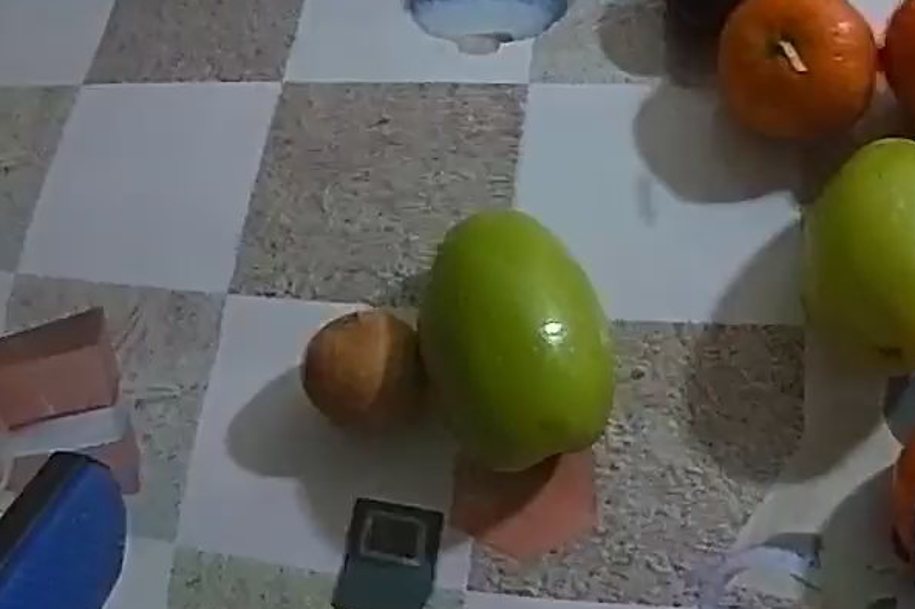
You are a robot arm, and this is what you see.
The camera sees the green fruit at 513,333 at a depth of 17.1 centimeters.
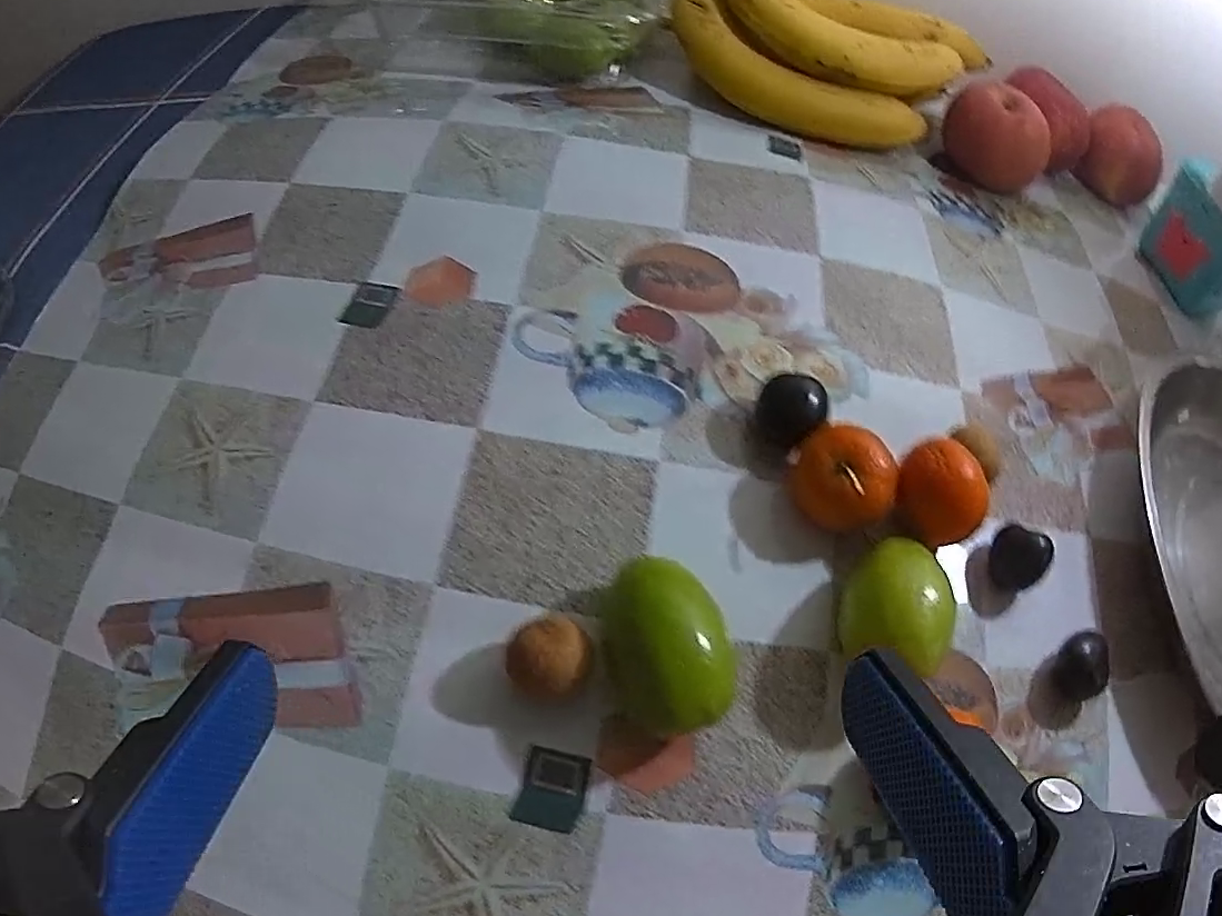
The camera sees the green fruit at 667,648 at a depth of 17.6 centimeters.
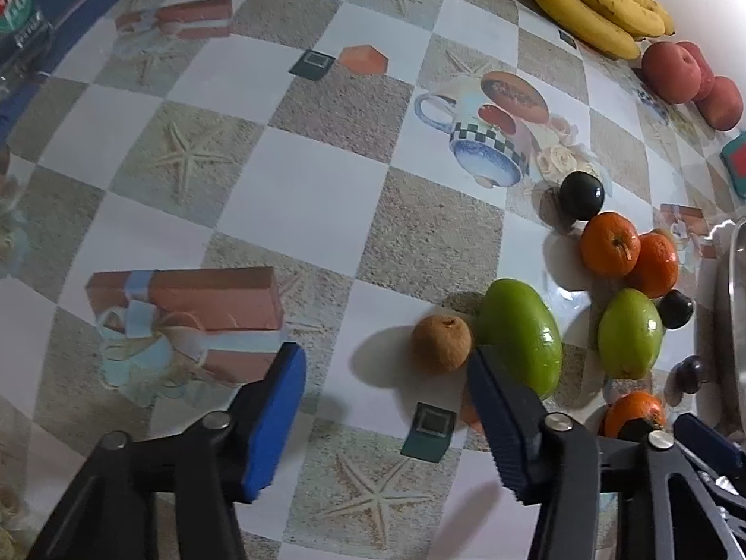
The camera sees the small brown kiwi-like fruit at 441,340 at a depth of 13.6 centimeters.
